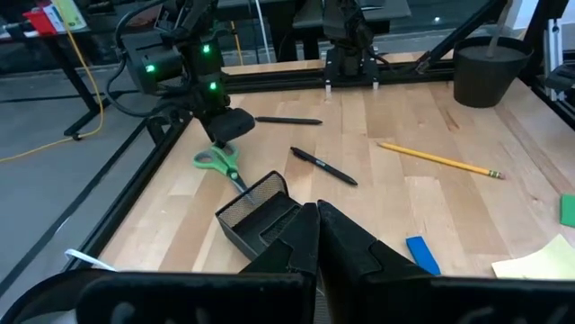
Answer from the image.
- the green-handled scissors left-right relation to gripper: left
- the yellow pencil distance from fingertips: 42cm
- the green-handled scissors forward offset from the jaw tips along the gripper's axis: 40cm
